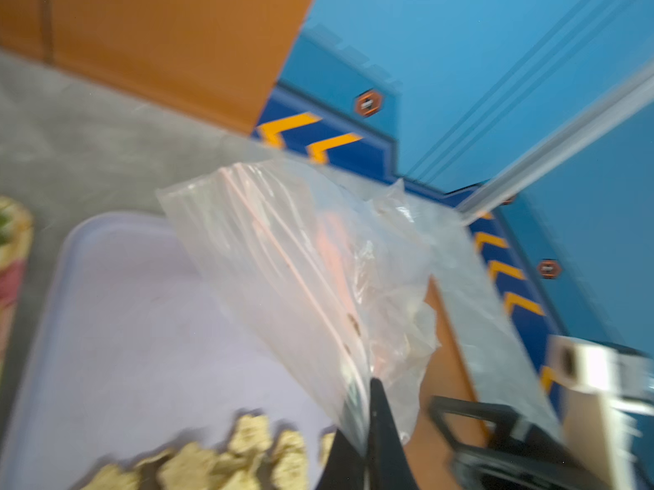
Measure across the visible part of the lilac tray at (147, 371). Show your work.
Real span ≈ 16.8 cm
Edges: (158, 217), (161, 445)
Span in pixels = √((161 − 158)² + (445 − 217)²) = 228 px
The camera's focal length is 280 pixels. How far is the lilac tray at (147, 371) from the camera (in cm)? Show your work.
Distance from the camera = focal length × real span / span in pixels = 280 × 16.8 / 228 = 20.6 cm
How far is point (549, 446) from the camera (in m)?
0.20
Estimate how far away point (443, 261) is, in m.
0.56
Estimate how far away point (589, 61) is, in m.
0.49
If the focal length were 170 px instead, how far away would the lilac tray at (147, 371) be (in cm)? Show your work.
Distance from the camera = focal length × real span / span in pixels = 170 × 16.8 / 228 = 12.5 cm
